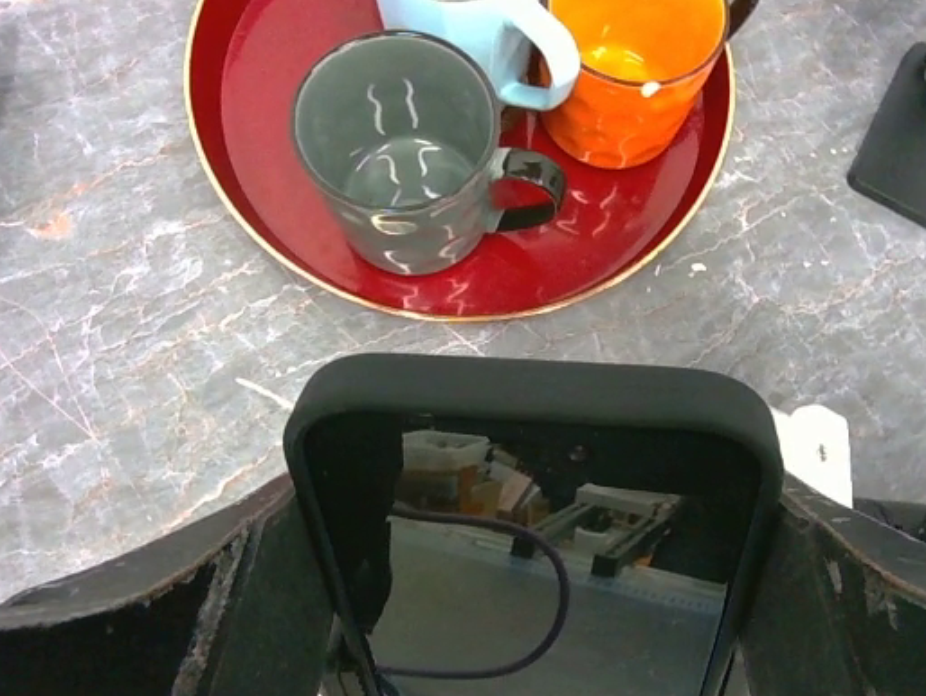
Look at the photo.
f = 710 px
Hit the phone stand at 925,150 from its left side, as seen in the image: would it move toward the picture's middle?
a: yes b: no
b
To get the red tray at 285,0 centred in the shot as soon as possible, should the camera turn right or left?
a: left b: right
a
